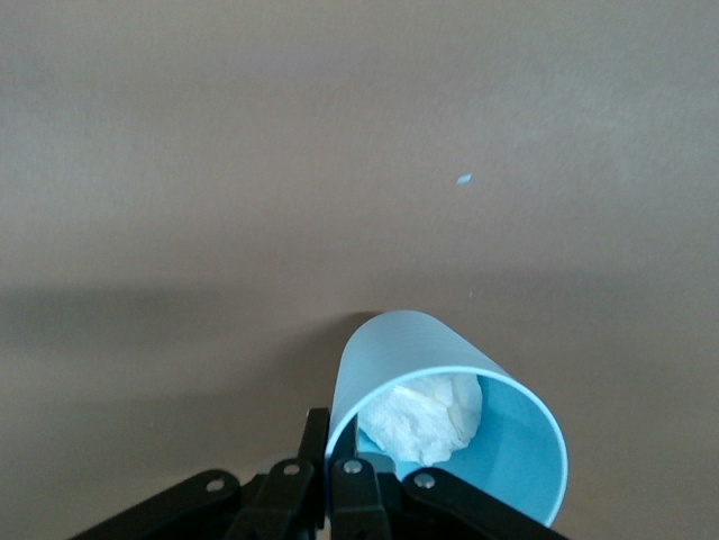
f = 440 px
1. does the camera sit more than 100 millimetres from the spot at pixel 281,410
Yes
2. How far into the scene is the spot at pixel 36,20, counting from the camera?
~206 millimetres
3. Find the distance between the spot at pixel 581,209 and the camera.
~225 millimetres
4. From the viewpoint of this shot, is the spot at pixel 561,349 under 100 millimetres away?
No
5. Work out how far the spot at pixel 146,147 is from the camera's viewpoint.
~216 millimetres
